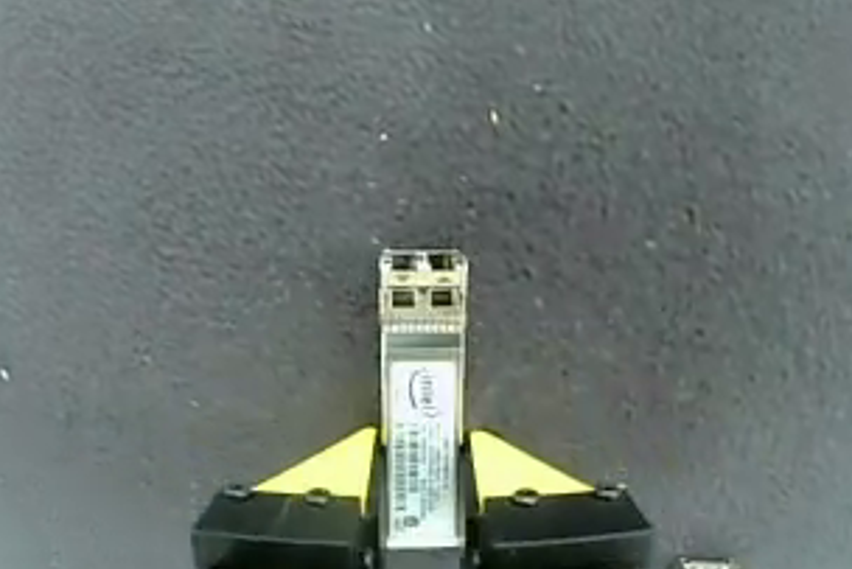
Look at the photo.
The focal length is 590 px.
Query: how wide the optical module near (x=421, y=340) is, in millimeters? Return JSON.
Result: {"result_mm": 15}
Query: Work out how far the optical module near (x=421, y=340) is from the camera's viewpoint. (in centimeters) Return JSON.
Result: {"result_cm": 10.0}
